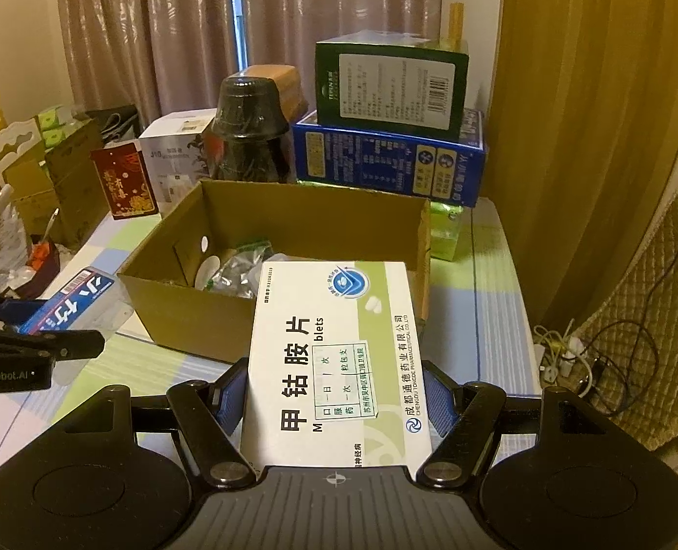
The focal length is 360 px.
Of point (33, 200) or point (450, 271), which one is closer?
point (450, 271)

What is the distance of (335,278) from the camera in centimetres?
15.4

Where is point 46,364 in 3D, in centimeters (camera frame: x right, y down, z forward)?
(-14.6, 4.5, 13.4)

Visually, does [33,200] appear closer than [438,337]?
No

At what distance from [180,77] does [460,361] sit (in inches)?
63.56

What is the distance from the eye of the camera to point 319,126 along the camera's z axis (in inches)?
19.51

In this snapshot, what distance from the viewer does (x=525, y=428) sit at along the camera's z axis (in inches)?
3.16

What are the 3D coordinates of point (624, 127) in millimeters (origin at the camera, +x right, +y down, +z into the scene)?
(593, -309, 536)

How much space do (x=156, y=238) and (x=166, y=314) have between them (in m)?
0.104

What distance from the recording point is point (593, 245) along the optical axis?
739 mm

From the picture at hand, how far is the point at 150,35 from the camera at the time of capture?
1.206m

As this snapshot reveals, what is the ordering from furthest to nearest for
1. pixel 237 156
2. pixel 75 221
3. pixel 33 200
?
pixel 75 221, pixel 33 200, pixel 237 156

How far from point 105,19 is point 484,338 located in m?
1.993

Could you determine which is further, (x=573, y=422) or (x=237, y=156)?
(x=237, y=156)

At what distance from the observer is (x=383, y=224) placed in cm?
49.2

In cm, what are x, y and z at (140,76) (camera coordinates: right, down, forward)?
(-89.5, -90.3, 129.1)

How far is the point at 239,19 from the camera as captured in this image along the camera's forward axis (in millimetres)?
1184

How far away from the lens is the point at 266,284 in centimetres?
15.2

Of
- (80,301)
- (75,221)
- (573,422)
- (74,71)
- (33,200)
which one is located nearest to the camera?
(573,422)

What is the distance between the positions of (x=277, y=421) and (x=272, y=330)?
0.037 metres

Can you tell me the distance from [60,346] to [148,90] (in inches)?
64.88

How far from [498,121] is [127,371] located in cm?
73.9

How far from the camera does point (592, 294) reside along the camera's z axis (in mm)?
835
